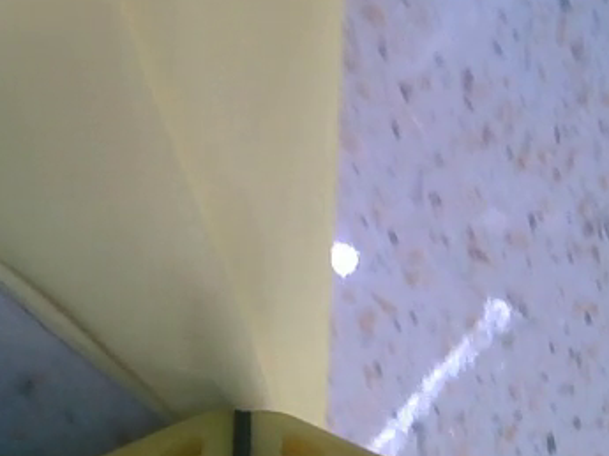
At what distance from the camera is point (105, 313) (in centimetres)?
8.5

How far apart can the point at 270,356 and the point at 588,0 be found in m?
0.084

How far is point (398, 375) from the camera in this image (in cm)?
11.3

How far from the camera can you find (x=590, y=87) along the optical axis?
0.128 meters

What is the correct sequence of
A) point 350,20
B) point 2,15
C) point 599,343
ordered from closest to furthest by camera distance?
point 2,15 < point 350,20 < point 599,343

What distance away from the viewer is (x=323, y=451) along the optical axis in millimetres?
79

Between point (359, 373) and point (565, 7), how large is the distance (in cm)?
7.2

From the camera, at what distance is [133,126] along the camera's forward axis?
8.4 centimetres

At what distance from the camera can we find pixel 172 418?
0.303 feet

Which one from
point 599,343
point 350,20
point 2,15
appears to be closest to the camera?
point 2,15

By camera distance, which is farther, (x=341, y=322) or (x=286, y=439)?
(x=341, y=322)

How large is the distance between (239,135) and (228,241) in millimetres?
14

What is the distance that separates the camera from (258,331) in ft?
0.322

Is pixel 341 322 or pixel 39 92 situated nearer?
pixel 39 92

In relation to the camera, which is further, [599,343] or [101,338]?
[599,343]

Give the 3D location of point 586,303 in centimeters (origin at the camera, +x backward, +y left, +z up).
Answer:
(-13.6, -5.3, -1.4)

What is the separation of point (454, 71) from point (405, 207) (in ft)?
0.076

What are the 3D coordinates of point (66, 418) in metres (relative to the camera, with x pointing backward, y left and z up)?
(-0.084, 0.030, -0.024)

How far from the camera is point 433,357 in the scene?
11.6 centimetres

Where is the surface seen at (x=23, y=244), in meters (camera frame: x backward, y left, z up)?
(-0.078, 0.033, -0.002)

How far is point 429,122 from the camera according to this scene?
109 millimetres

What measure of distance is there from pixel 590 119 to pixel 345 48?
0.055 m
